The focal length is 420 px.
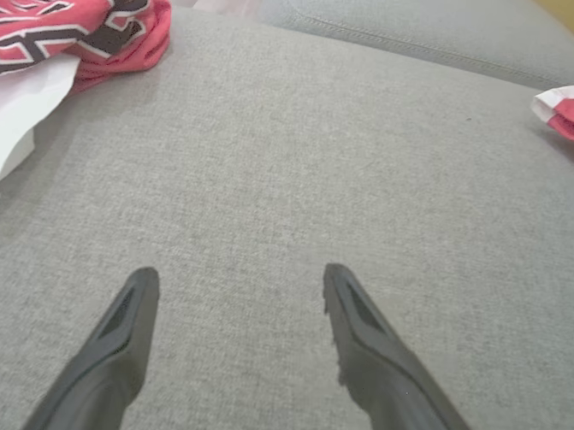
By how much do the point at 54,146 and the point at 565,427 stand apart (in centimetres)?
25.7

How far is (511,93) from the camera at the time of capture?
1.281 feet

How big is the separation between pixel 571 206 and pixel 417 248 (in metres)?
0.118

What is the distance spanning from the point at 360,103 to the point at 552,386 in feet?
0.657

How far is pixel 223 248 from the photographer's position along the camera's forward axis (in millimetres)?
182

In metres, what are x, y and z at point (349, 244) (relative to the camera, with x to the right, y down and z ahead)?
(0.029, 0.014, 0.200)

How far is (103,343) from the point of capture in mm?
76

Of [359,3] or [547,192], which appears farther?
[359,3]

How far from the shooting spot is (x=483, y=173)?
0.871ft

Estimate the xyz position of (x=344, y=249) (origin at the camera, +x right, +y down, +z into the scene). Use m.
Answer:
(0.026, 0.016, 0.197)

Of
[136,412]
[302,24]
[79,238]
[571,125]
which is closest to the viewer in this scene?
[136,412]

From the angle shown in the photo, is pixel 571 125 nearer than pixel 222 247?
No

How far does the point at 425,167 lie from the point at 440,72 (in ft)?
0.602

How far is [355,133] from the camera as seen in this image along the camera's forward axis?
0.877 feet

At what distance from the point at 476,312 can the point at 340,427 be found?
0.084 meters

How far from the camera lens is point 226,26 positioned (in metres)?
0.378

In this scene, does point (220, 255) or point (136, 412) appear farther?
point (220, 255)

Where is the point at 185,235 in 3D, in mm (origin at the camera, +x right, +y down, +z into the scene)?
(-45, 9, 182)

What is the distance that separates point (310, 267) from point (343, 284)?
0.291 feet

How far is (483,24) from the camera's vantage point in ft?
2.122

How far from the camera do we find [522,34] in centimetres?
65.8

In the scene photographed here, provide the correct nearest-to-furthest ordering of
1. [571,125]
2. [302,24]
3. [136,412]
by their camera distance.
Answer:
[136,412] < [571,125] < [302,24]

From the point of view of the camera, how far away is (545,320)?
0.196 meters
